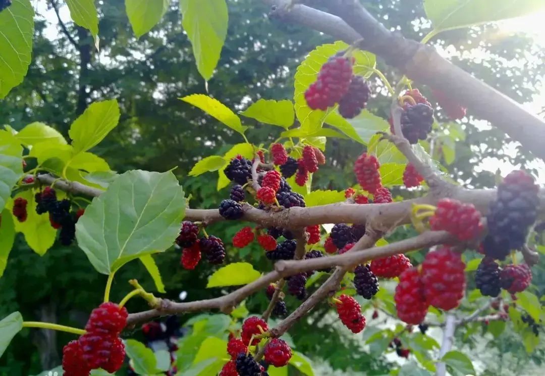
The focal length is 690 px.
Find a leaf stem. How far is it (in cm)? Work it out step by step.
Location: (53, 327)
Opposite edges: (22, 322), (85, 332)
Span in the image = sqrt((85 - 22)**2 + (332 - 322)**2) = 64 px
Physical span ~ 2.6 cm
Distance = focal length * physical span / span in the image = 690 * 2.6 / 64 = 28.0 cm
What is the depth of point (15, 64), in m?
0.372
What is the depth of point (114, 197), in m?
0.306
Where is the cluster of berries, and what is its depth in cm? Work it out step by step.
Location: (510, 215)
Opposite edges: (495, 259), (526, 172)
Span in the image = sqrt((526 - 495)**2 + (259 - 172)**2) = 92 px
Physical span ~ 2.9 cm
Distance = focal length * physical span / span in the image = 690 * 2.9 / 92 = 21.8 cm
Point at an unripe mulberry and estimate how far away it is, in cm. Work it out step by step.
Location: (443, 278)
Opposite edges: (441, 247), (445, 310)
Span in the image = sqrt((445 - 441)**2 + (310 - 247)**2) = 63 px
Physical span ~ 2.0 cm
Distance = focal length * physical span / span in the image = 690 * 2.0 / 63 = 21.9 cm
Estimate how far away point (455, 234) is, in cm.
21.3
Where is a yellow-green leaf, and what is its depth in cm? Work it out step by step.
Location: (131, 219)
Opposite edges: (86, 253), (178, 184)
Span in the image = sqrt((178 - 86)**2 + (253 - 184)**2) = 115 px
Physical span ~ 5.1 cm
Distance = focal length * physical span / span in the image = 690 * 5.1 / 115 = 30.6 cm
